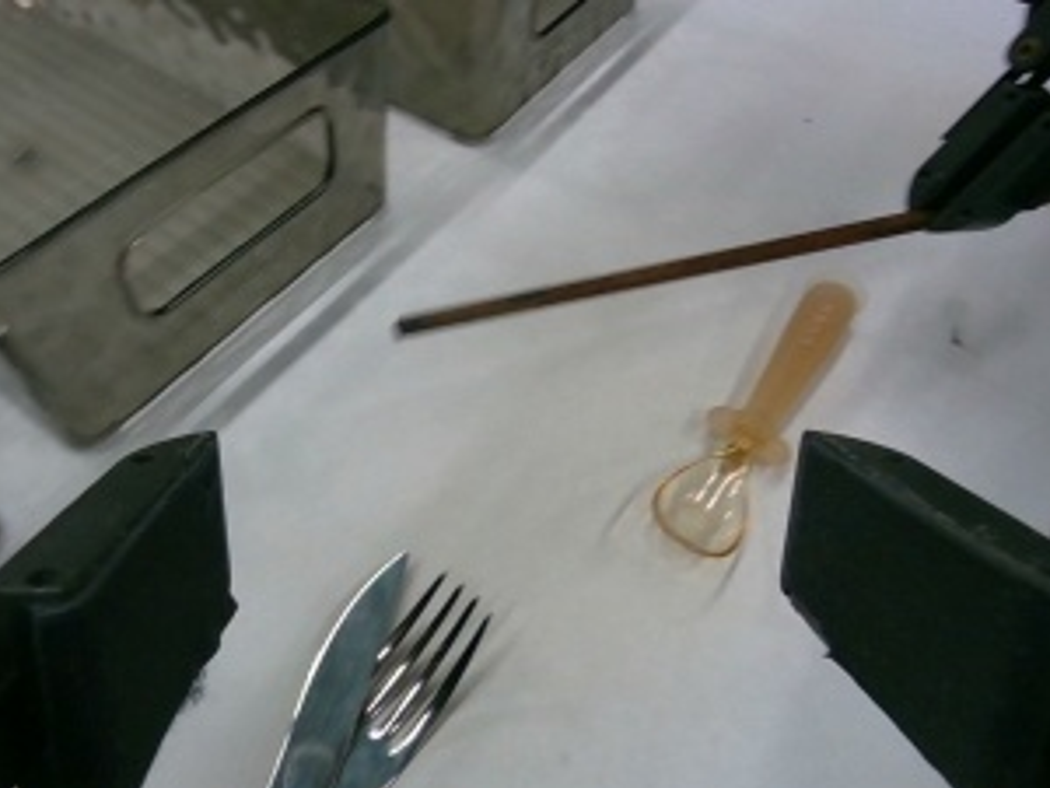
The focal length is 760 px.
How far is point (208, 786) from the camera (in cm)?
18.3
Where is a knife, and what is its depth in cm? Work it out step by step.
Pixel: (337, 684)
Edges: (306, 689), (358, 708)
Apparent size = √((358 − 306)² + (708 − 689)²) = 55 px
Real size ≈ 1.4 cm
Distance = focal length × real size / apparent size = 760 × 1.4 / 55 = 19.3 cm
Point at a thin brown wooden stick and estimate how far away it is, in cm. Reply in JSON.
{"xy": [904, 222], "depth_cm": 23.3}
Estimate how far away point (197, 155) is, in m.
0.198
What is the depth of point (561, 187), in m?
0.308
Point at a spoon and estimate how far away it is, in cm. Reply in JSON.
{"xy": [701, 492], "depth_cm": 23.3}
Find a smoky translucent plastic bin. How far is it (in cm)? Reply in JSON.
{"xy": [110, 155], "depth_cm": 30.3}
